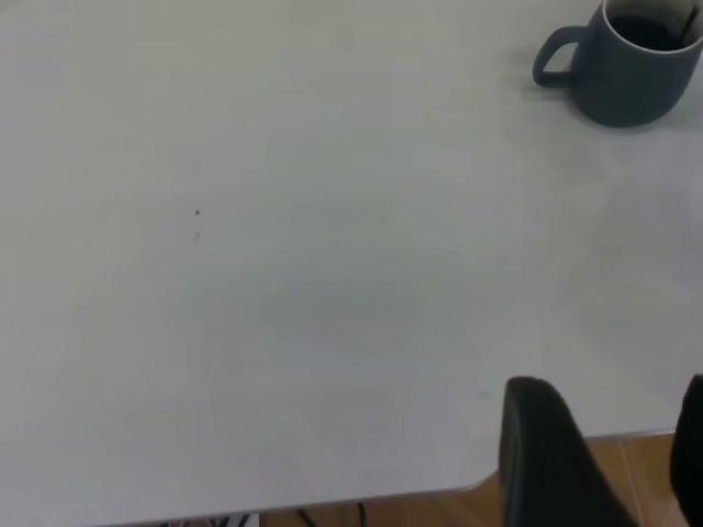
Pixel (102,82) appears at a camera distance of 60.5 centimeters.
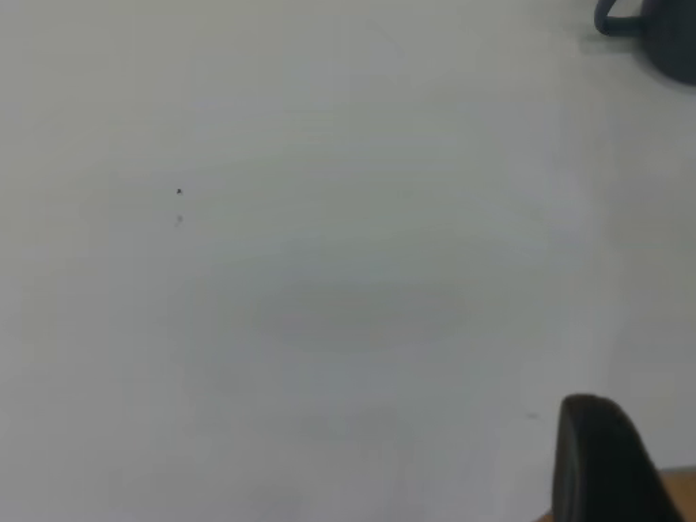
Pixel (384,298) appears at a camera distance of 51.0 centimeters.
